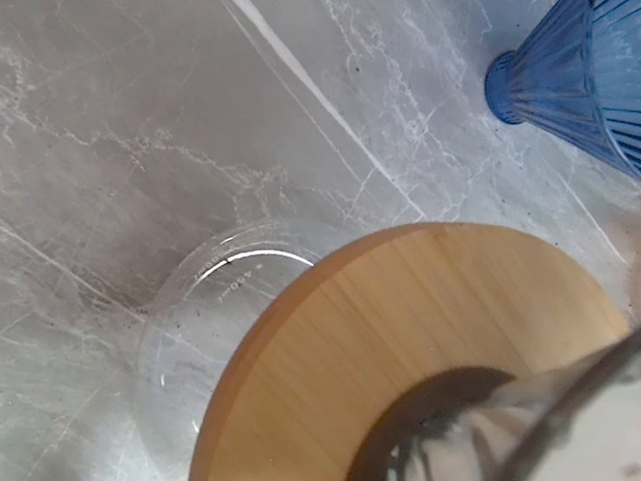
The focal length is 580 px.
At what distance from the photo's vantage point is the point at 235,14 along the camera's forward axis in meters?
0.229

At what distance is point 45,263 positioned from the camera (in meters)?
0.201

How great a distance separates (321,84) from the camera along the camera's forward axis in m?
0.248

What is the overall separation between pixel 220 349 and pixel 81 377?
0.056 metres

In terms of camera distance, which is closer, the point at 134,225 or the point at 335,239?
the point at 134,225

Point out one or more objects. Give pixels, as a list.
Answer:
- wooden ring (317, 397)
- glass server (201, 335)

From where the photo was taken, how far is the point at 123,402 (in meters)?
0.217

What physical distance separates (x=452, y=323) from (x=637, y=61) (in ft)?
0.629

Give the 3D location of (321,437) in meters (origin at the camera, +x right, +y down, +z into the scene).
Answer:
(-0.001, 0.037, 0.117)

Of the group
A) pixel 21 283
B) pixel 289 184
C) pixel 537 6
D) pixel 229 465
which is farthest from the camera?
pixel 537 6

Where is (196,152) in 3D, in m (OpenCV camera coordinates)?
(-0.050, -0.032, 0.225)

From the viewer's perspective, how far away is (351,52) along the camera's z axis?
0.253 meters

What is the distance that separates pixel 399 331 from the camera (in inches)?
4.87

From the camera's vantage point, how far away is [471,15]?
27.9 cm

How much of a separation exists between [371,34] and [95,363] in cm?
17.1

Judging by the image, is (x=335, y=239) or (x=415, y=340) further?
(x=335, y=239)

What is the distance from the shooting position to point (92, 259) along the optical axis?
0.209m

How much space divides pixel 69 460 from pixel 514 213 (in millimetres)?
226
